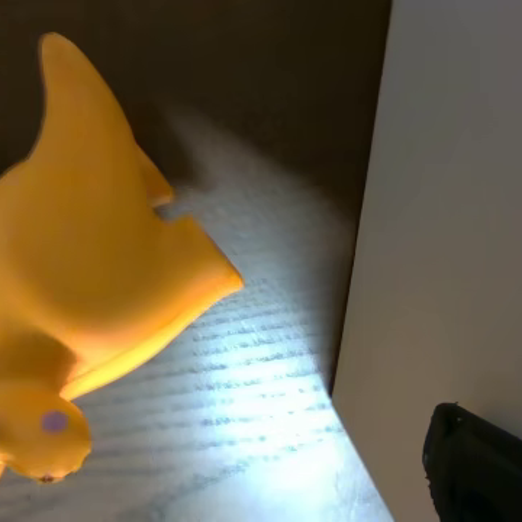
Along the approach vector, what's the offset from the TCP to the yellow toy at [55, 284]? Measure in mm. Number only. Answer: 20
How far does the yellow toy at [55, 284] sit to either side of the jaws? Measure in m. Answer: left by 0.030
